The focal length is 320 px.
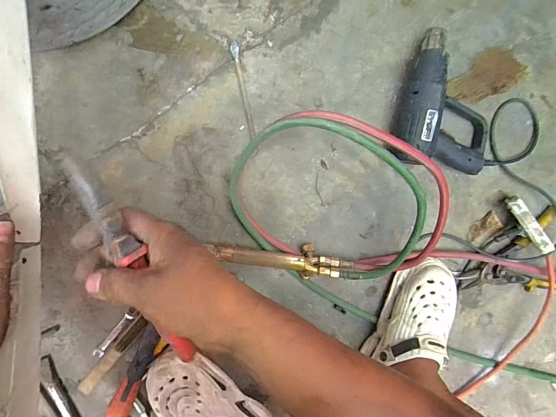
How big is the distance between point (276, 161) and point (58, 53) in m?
0.41

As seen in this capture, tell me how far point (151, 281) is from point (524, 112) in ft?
2.31

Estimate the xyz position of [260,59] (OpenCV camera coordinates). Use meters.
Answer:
(-0.032, -0.266, 0.570)

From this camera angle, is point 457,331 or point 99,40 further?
point 457,331

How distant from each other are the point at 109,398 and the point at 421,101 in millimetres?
785

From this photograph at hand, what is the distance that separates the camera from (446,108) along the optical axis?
567mm

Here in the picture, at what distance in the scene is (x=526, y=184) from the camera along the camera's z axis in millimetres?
620

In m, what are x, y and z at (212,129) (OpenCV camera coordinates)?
(-0.117, -0.142, 0.578)

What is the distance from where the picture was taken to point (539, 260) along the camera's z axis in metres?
0.60

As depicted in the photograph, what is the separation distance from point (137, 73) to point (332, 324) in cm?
58.6

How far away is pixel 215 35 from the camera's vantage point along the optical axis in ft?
1.84

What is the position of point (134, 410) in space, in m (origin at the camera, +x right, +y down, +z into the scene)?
(-0.281, 0.396, 0.628)

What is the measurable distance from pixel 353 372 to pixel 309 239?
0.37 metres

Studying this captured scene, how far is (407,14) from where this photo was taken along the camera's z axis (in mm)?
572

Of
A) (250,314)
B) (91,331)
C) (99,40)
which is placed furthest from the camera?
(91,331)

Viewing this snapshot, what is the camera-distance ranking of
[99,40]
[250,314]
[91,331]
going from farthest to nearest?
[91,331] → [99,40] → [250,314]

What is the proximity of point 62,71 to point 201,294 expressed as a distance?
0.53 m

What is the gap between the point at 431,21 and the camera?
22.68 inches

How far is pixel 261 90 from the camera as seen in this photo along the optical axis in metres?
0.57

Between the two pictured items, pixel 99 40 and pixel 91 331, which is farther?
pixel 91 331

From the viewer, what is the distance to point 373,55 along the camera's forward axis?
579mm

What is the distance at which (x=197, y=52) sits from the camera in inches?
22.15
